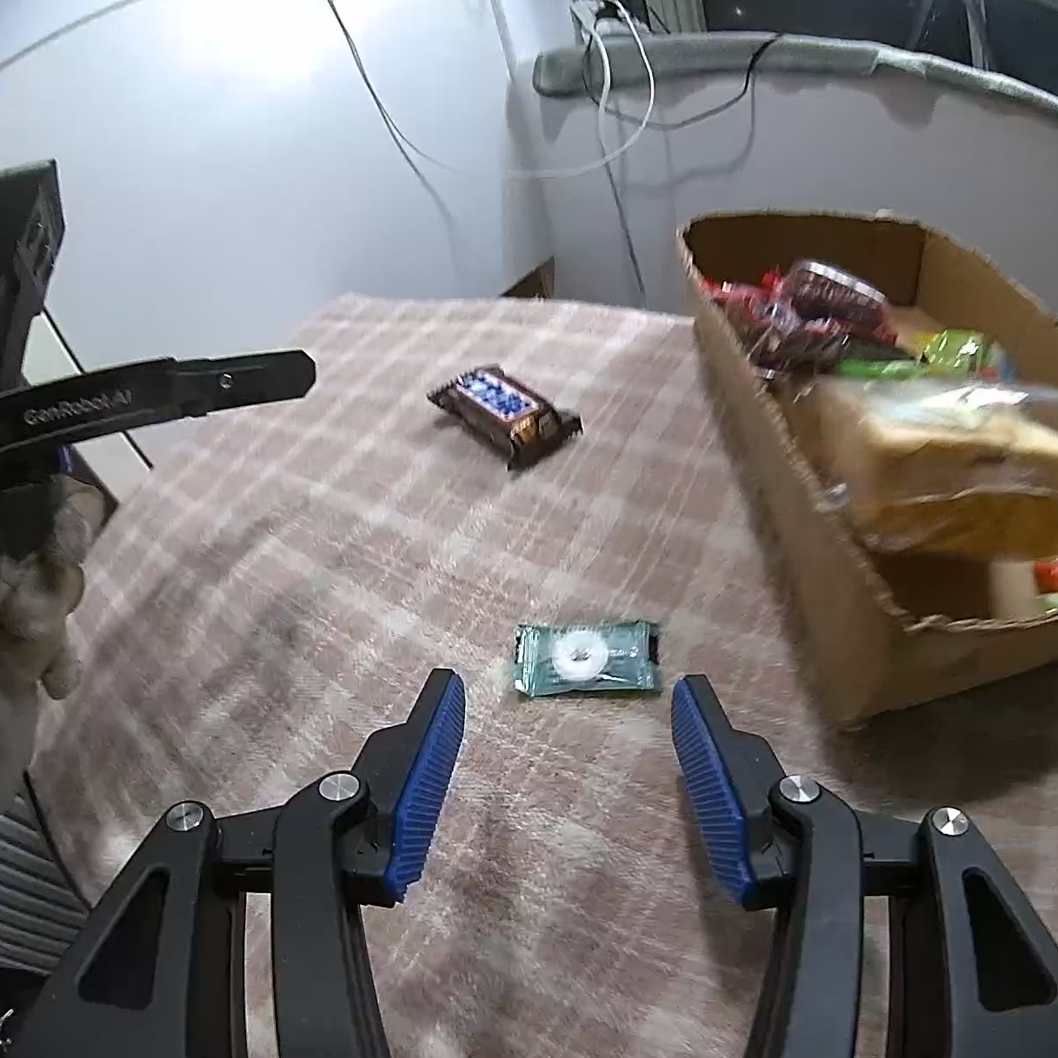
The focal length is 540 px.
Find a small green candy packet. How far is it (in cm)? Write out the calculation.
Location: (557, 657)
Endpoints: (514, 660), (657, 656)
Apparent span = √((657 - 514)² + (660 - 656)²) = 143 px
Real span ≈ 4.6 cm
Depth = focal length × real span / apparent span = 540 × 4.6 / 143 = 17.4 cm
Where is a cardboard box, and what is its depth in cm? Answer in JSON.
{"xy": [881, 649], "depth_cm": 9.9}
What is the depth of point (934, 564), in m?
0.158
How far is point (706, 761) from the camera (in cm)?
8.9
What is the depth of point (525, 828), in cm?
13.5
